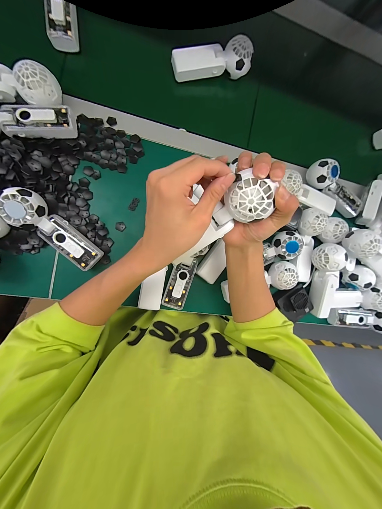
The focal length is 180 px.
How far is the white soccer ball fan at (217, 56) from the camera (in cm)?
38.5
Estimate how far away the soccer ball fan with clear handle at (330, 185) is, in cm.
44.0
